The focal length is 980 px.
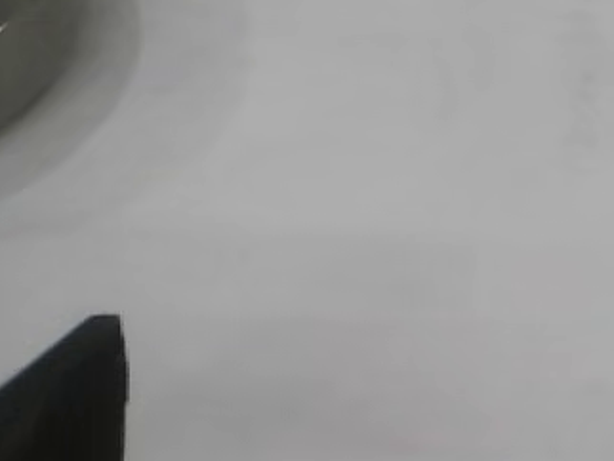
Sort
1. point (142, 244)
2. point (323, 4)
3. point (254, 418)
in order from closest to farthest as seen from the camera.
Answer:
point (254, 418)
point (142, 244)
point (323, 4)

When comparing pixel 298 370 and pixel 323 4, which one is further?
pixel 323 4

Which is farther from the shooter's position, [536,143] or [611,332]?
[536,143]

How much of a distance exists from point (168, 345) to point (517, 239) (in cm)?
14.6

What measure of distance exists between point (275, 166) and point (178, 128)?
0.169 ft

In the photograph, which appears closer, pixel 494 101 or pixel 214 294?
pixel 214 294

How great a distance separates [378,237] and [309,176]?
0.045 m

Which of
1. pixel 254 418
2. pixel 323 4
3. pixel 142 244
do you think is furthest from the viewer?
pixel 323 4

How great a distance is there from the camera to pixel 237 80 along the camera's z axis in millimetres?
469

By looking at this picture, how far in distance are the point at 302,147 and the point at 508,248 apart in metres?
0.105

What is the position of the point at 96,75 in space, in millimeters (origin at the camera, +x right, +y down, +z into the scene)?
(-101, -75, 479)

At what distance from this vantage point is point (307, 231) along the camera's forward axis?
1.358ft

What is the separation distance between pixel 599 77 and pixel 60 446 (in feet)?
1.308

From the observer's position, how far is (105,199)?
43.3cm

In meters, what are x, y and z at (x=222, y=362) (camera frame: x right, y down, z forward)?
(-0.032, 0.050, 0.381)

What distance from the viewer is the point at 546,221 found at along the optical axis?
40.7 cm

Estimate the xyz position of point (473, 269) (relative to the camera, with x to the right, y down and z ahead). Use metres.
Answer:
(0.068, 0.016, 0.396)

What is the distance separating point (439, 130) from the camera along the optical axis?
442mm

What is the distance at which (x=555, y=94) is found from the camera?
44.9 cm

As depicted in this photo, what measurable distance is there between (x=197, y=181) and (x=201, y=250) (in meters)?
0.037

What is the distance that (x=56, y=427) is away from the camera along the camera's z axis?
0.330 ft

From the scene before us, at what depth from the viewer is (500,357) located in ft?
1.221

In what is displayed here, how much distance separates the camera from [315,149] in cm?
44.1
